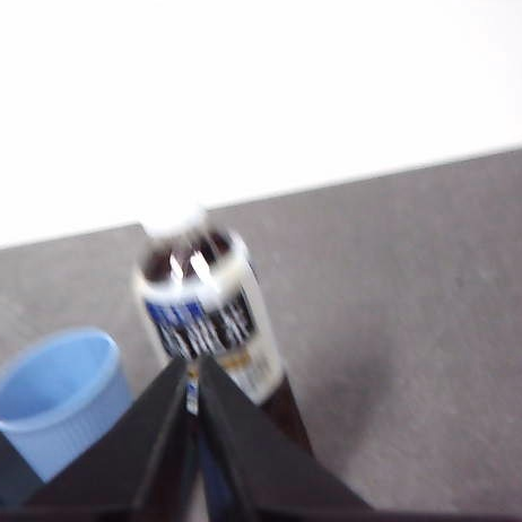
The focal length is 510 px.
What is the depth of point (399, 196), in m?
0.621
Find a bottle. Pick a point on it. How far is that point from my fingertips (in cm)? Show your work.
Where the fingertips would meet: pixel (193, 371), depth ≈ 12.3 cm
Bottle: pixel (197, 290), depth ≈ 22.9 cm
Ahead = object depth - fingertip depth = 22.9 - 12.3 = 10.6 cm
Right of the fingertips ≈ 0.2 cm
Down from the fingertips ≈ -1.1 cm
Straight-line distance = sqrt(ahead^2 + right^2 + down^2) = sqrt(10.6^2 + 0.2^2 + (-1.1)^2) = 10.7 cm
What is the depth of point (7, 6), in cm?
68.9
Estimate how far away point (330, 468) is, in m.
0.323
